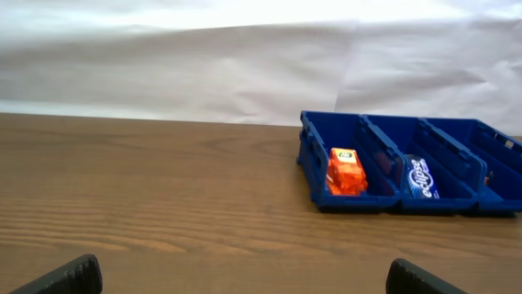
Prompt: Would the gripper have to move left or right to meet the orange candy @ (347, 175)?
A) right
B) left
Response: A

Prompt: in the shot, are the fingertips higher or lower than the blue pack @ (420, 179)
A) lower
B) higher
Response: A

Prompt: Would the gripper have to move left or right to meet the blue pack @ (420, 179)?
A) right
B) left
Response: A

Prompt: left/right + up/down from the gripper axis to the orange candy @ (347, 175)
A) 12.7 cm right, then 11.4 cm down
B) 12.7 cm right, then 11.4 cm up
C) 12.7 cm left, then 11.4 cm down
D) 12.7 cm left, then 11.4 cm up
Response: A

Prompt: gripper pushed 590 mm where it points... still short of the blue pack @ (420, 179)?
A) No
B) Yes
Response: A

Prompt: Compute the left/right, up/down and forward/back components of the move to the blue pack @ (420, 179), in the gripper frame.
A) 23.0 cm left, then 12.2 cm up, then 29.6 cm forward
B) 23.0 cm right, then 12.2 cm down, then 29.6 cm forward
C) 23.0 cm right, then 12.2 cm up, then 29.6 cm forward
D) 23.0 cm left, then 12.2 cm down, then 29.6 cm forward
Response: B

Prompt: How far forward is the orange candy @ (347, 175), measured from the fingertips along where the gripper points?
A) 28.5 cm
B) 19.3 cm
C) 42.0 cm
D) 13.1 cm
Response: A

